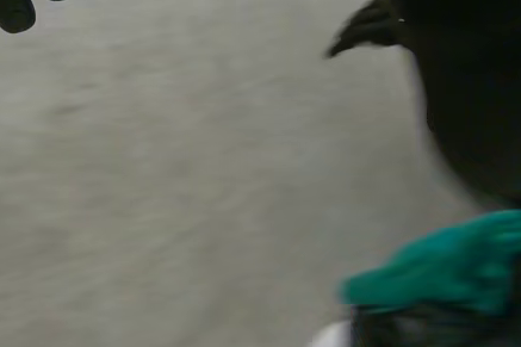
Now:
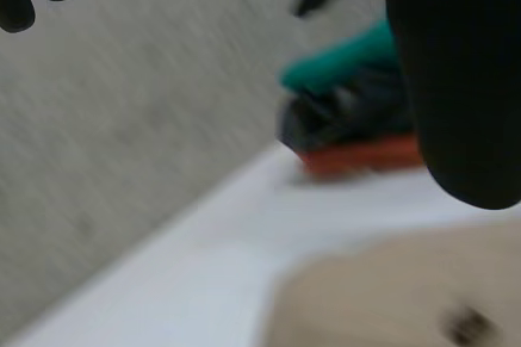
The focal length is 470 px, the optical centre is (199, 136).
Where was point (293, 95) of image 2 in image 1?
[357, 313]
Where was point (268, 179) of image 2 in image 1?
out of view
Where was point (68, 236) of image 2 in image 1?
out of view
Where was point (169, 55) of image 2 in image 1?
[225, 254]
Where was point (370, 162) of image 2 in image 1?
out of view
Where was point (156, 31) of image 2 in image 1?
[213, 232]
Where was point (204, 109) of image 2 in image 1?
[259, 303]
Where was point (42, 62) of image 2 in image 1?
[116, 279]
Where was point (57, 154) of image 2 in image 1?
out of view
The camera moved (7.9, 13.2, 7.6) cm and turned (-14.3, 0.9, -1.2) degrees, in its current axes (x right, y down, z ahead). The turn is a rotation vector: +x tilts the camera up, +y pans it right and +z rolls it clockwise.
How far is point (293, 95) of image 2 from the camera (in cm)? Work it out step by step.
Same point in image 1: (357, 313)
Lens distortion: small
Corrected for the turn = (357, 313) rotated by (14.3, -0.9, 1.2) degrees = (337, 191)
Disparity in y = 191 - 95 = 96 px
Pixels from centre = 191 - 136 = 55 px
Depth = (focal length * move down - pixels from centre * move ahead) / disparity = (470 * 13.2 - 55 * 7.6) / 96 = (6204 - 418) / 96 = 5786 / 96 = 60.3 cm
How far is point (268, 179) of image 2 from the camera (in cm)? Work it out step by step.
Same point in image 1: out of view, so can't triangulate
Depth by eye ≈ 70.7 cm
